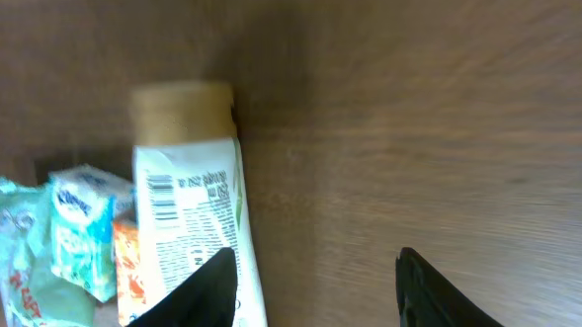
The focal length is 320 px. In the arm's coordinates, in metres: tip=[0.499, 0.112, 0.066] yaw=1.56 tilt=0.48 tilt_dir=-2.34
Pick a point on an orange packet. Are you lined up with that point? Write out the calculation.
Orange packet: at (130, 291)
Going straight down, the gripper lands at: (362, 202)
Offset right in the image ≈ -0.133 m
Offset up in the image ≈ -0.062 m
Image right, in the arm's axes = (cos(yaw), sin(yaw)) = (cos(1.56), sin(1.56)) = (0.011, 1.000)
Image up, in the arm's axes = (-sin(yaw), cos(yaw)) = (-1.000, 0.011)
Move = offset right * image right + offset up * image up = -0.133 * (0.011, 1.000) + (-0.062) * (-1.000, 0.011) = (0.061, -0.134) m
Goal = tip + move = (0.499, 0.112) + (0.061, -0.134) = (0.560, -0.022) m
Distance to move = sqrt(0.061^2 + (-0.134)^2) = 0.147 m
Lined up (within 0.02 m)? 0.147 >= 0.02, so no
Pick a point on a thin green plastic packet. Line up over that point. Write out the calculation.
Thin green plastic packet: at (44, 301)
Going straight down, the gripper lands at: (362, 202)
Offset right in the image ≈ -0.208 m
Offset up in the image ≈ -0.082 m
Image right, in the arm's axes = (cos(yaw), sin(yaw)) = (cos(1.56), sin(1.56)) = (0.011, 1.000)
Image up, in the arm's axes = (-sin(yaw), cos(yaw)) = (-1.000, 0.011)
Move = offset right * image right + offset up * image up = -0.208 * (0.011, 1.000) + (-0.082) * (-1.000, 0.011) = (0.080, -0.209) m
Goal = tip + move = (0.499, 0.112) + (0.080, -0.209) = (0.579, -0.097) m
Distance to move = sqrt(0.080^2 + (-0.209)^2) = 0.224 m
Already lined up (within 0.02 m)? 0.224 >= 0.02, so no
